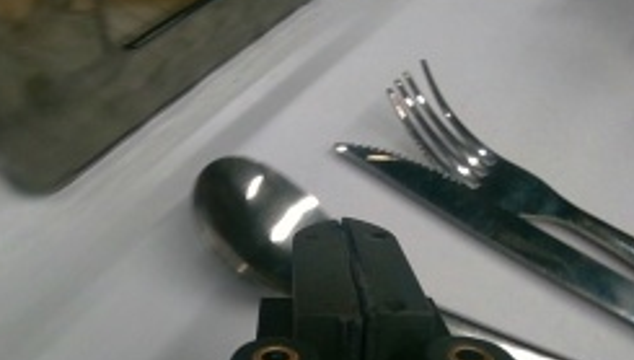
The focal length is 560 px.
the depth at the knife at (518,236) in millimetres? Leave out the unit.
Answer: 171
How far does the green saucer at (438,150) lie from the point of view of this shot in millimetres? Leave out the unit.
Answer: Not in frame
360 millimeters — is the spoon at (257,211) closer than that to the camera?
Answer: Yes
